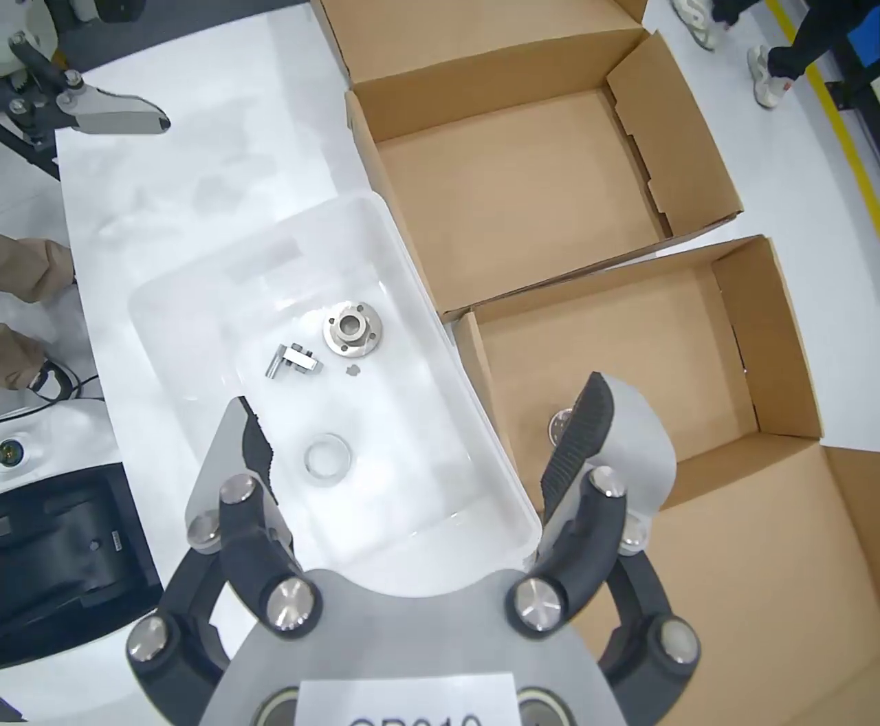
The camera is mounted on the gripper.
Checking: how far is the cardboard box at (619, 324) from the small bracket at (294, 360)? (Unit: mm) 338 millimetres
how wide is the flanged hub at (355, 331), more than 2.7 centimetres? Yep
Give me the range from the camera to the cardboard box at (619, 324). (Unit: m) 0.354 metres
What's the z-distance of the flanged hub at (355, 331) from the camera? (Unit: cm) 32.9 centimetres
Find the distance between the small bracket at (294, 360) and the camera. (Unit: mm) 318 millimetres
